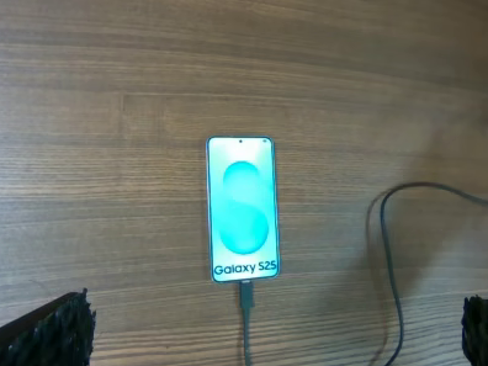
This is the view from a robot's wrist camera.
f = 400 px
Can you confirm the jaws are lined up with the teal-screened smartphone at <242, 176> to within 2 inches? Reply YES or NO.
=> NO
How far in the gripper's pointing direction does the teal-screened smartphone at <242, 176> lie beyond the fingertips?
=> 11.8 inches
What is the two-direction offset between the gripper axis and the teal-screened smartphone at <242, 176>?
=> left: 1.8 inches, then down: 4.3 inches
